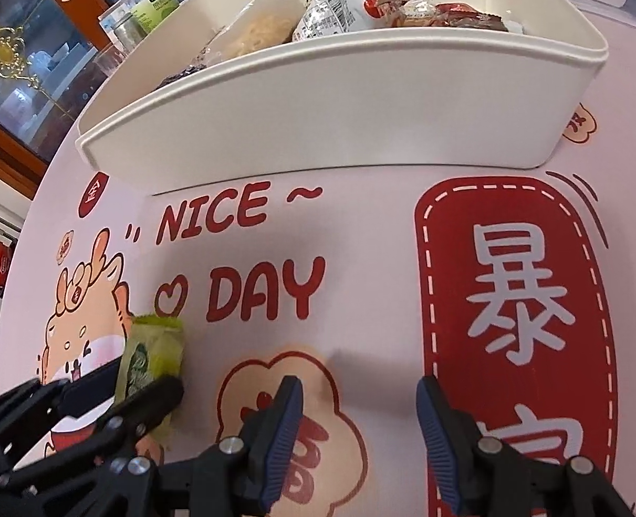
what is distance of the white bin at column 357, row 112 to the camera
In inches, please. about 5.2 in
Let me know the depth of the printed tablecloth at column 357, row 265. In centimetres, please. about 15.4 cm
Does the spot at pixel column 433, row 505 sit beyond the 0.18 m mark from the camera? no
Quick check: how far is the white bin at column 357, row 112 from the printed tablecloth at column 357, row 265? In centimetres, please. about 7.2 cm
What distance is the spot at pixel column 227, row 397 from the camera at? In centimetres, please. about 14.8 cm
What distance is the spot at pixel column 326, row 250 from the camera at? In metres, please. about 0.163 m
